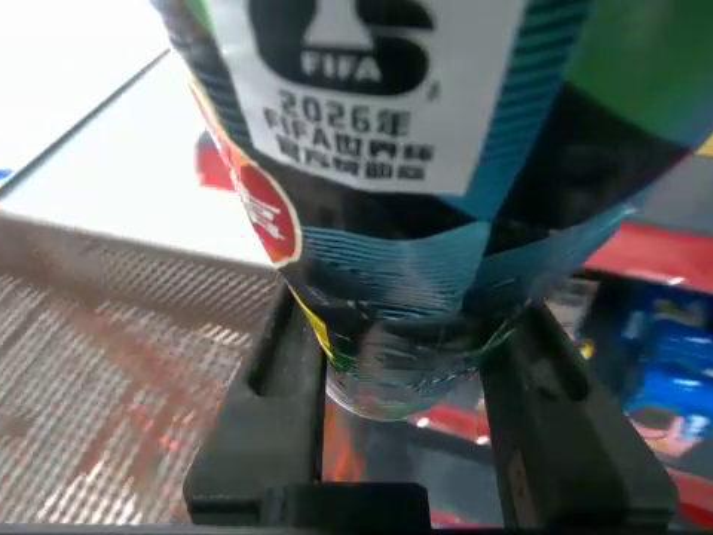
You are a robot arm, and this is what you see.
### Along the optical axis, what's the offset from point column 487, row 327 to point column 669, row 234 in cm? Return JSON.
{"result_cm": 29.9}

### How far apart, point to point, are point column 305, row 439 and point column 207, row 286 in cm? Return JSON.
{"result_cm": 40.2}

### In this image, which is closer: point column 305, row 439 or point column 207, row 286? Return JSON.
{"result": "point column 305, row 439"}

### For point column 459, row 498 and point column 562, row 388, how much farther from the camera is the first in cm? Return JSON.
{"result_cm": 77.6}

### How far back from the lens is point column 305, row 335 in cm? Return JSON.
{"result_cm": 9.2}

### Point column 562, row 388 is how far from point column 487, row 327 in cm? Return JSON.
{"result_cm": 2.0}

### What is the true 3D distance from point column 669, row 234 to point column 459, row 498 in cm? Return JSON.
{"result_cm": 65.5}

